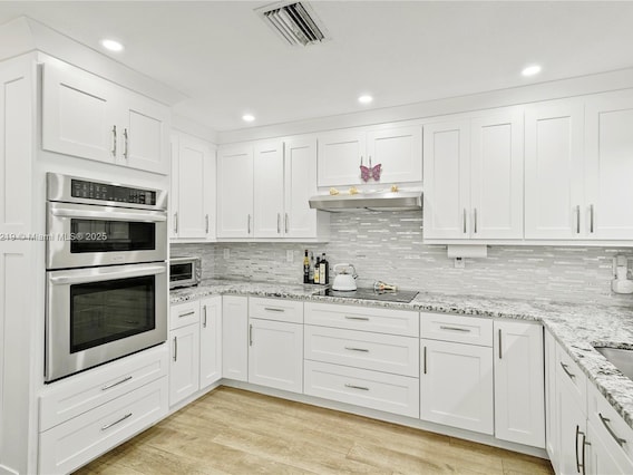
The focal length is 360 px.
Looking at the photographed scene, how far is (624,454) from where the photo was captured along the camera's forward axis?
109cm

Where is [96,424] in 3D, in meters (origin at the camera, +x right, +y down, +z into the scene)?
(-1.29, 1.10, 2.12)

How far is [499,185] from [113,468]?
3182 mm

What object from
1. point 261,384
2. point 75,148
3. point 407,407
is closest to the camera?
point 75,148

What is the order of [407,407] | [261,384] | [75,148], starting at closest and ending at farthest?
[75,148], [407,407], [261,384]

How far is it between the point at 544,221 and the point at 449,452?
5.57 ft

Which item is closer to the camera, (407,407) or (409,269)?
(407,407)

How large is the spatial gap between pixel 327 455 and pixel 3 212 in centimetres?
236

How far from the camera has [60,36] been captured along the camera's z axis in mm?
1938

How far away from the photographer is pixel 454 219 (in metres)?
2.77

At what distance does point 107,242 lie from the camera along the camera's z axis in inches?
86.6

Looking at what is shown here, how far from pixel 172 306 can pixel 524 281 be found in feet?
9.02

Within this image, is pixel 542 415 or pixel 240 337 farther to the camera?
pixel 240 337

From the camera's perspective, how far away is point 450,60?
2.18m

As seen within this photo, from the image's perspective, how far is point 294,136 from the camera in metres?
3.36

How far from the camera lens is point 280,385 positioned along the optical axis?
3076mm

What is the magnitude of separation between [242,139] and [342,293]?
6.01 ft

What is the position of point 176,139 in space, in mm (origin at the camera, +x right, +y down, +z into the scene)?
(-1243, -868, 3206)

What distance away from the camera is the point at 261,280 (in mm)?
3881

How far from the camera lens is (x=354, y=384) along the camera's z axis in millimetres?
2793

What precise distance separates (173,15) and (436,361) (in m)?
2.62

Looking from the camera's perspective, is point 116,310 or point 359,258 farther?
point 359,258

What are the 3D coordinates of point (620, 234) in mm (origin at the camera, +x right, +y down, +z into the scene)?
(1972, -18, 2299)
